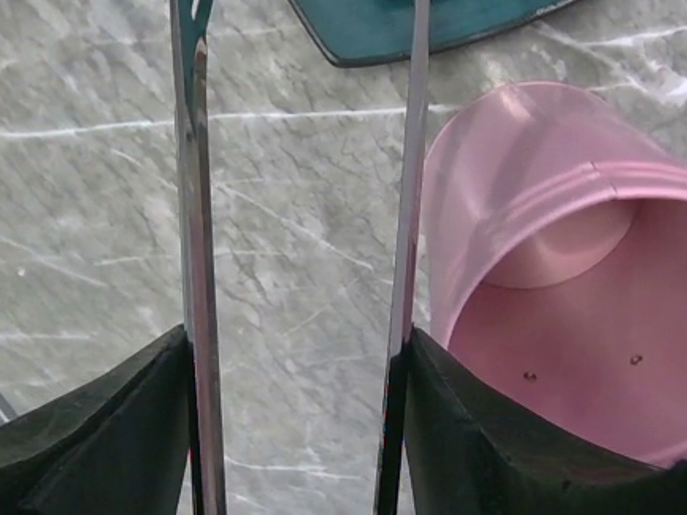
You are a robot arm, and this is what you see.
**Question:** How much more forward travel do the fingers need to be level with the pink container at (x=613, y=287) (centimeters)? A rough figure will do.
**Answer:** 10

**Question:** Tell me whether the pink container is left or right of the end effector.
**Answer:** right

